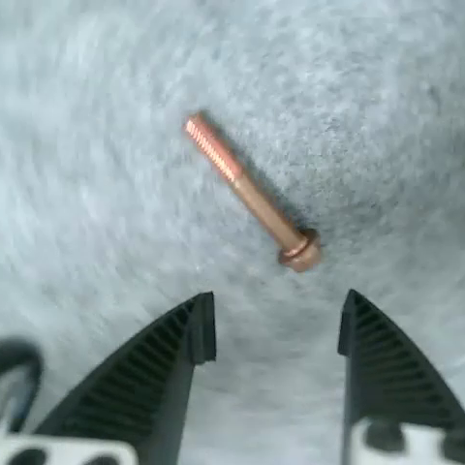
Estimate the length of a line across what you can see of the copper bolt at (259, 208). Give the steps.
Physical size ≈ 7.3 cm
Edge pixels: (190, 137), (314, 264)
Size in pixels = √((314 − 190)² + (264 − 137)²) = 177 px
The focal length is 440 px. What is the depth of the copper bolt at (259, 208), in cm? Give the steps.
Distance from the camera = focal length × physical size ÷ size in pixels = 440 × 7.3 ÷ 177 = 18.1 cm
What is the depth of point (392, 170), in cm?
17.5
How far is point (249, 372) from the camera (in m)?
0.216
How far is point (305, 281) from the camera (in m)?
0.195
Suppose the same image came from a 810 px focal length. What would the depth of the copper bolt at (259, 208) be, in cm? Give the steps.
Distance from the camera = focal length × physical size ÷ size in pixels = 810 × 7.3 ÷ 177 = 33.4 cm
